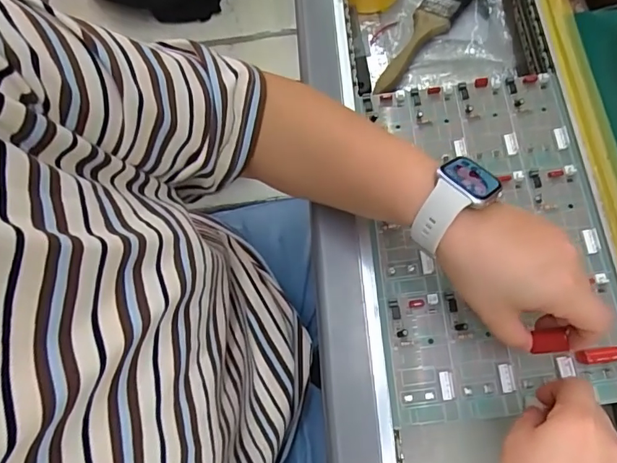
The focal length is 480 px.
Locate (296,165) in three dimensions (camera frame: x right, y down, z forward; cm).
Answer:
(-0.7, -4.9, 35.7)

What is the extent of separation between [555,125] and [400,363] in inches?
9.76

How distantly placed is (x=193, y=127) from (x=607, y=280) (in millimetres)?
326

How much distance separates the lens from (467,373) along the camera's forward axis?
0.343m

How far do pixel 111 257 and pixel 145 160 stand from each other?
8.0 cm

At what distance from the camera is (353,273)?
0.377 m

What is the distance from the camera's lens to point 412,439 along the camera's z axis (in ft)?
1.410

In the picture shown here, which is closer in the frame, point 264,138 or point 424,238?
point 424,238

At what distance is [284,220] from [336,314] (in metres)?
0.228

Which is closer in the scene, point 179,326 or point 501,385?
point 179,326

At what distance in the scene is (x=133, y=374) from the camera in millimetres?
265

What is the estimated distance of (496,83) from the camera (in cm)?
41.7

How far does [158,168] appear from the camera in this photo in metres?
0.327

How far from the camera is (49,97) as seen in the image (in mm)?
256

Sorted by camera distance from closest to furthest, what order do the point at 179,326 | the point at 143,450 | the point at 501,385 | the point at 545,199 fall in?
the point at 143,450 → the point at 179,326 → the point at 501,385 → the point at 545,199

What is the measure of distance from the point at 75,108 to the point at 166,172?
0.076 m

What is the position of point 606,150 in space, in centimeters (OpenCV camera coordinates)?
(25.3, -6.9, 37.4)

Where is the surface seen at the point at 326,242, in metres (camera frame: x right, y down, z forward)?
(0.016, 0.009, 0.390)

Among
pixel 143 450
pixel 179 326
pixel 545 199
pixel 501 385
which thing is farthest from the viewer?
pixel 545 199

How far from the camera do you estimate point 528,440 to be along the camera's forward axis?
0.261 metres

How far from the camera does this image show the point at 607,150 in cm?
37.4

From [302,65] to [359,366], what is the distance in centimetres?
30.2

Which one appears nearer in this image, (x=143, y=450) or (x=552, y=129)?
(x=143, y=450)
